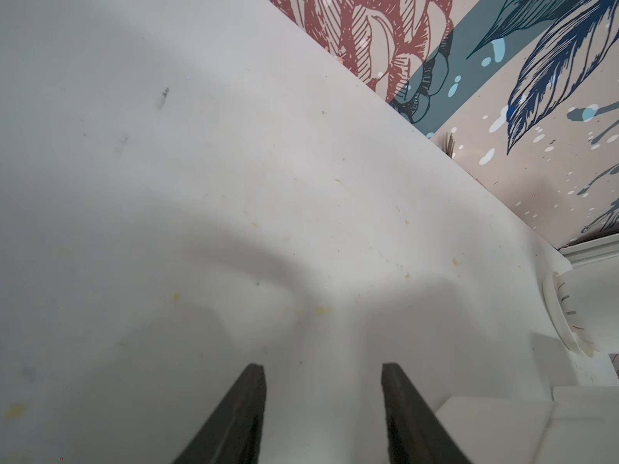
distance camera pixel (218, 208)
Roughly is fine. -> 5 inches
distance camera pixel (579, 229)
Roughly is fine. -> 23 inches
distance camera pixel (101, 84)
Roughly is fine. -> 5 inches
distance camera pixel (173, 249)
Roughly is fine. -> 4 inches
